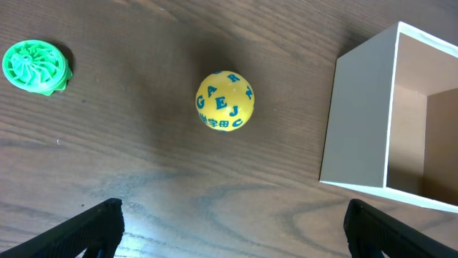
Q1. After the wrist spins the camera half a turn around its viewing axis, where would the ball be relative to the green ridged toy: right or left?
A1. left

Q2. Suppose the ball was accidentally set down in the green ridged toy's spot. To return it, should it go right or left in this view?
A2. right

